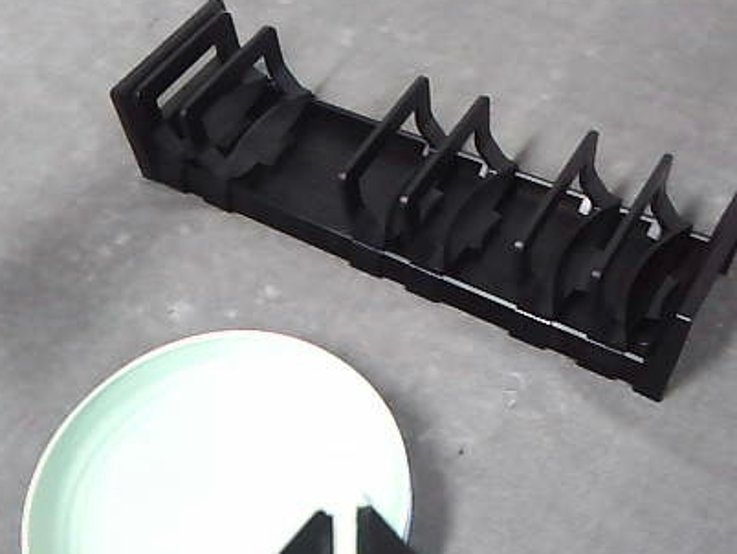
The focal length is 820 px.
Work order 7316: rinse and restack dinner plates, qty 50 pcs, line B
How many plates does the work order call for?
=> 50 pcs
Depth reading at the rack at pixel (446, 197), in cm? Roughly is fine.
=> 55cm
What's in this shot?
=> A pale green round plate at the gripper's fingertips, with a black slotted rack behind it on a grey surface.
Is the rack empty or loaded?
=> empty
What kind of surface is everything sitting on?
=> It's a plain grey surface with a mottled, concrete-like look.
